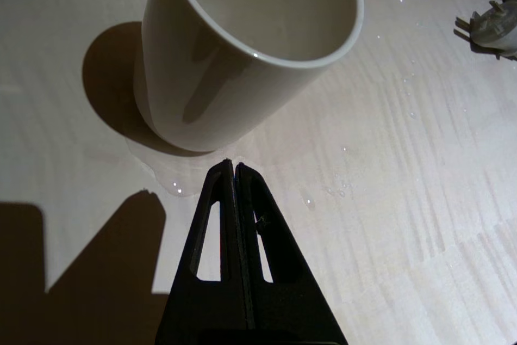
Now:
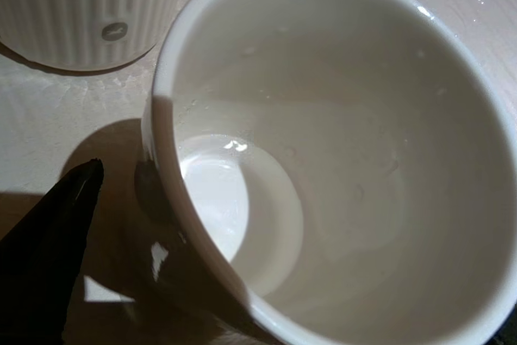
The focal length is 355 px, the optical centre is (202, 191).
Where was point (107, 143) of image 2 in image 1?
[123, 35]
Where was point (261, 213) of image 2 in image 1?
hidden
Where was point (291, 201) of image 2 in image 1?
hidden
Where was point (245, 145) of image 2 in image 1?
hidden
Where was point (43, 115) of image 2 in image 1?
[77, 8]
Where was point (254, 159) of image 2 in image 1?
hidden
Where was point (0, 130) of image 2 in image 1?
[45, 13]
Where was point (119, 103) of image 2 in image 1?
[134, 9]
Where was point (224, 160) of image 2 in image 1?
hidden
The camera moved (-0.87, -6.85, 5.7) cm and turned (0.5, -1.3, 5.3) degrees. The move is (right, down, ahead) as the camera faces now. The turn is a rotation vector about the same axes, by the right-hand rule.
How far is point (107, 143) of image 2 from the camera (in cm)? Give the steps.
In image 1: (123, 35)
Lens distortion: small
With the camera's turn undone = (123, 35) rotated by (-0.5, 1.3, -5.3) degrees = (118, 47)
Shift in y = 47 − 143 = -96 px
Pixels from centre = 47 − 191 = -144 px
Depth = (focal length × move down − pixels from centre × move ahead) / shift = (355 × (-6.85) − (-144) × 5.7) / (-96) = (-2431.75 − (-820.8)) / (-96) = -1610.95 / (-96) = 16.8 cm
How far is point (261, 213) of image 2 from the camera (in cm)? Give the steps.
In image 1: hidden, so can't triangulate
Depth ≈ 16.5 cm
